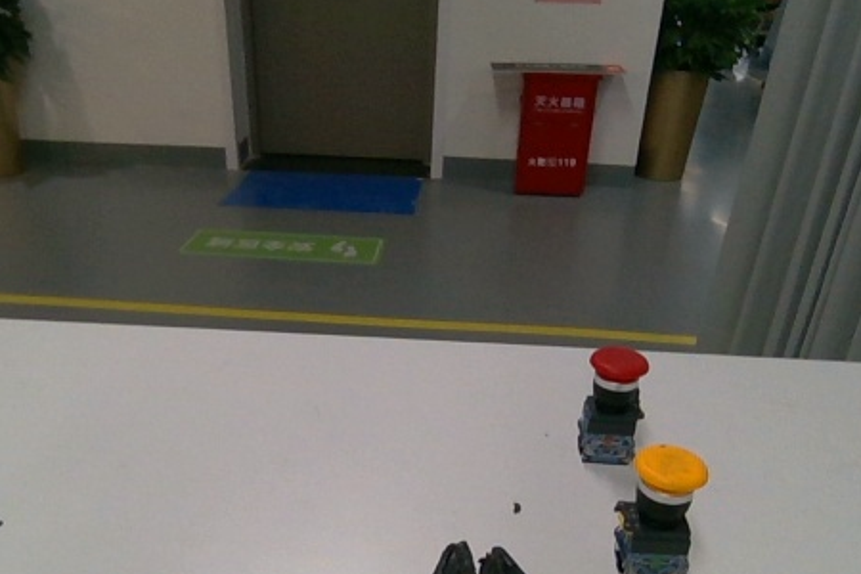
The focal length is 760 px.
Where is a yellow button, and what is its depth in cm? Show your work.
Position in the image: (672, 469)
Endpoints: (638, 469), (706, 469)
Span in the image = 706 - 638 = 68 px
Actual span ≈ 3.5 cm
Depth = focal length · actual span / span in the image = 760 · 3.5 / 68 = 39.1 cm
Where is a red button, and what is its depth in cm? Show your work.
Position in the image: (617, 364)
Endpoints: (594, 365), (647, 365)
Span in the image = 647 - 594 = 53 px
Actual span ≈ 3.4 cm
Depth = focal length · actual span / span in the image = 760 · 3.4 / 53 = 48.8 cm
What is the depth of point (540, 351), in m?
0.649
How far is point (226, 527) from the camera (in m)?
0.459
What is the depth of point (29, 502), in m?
0.477
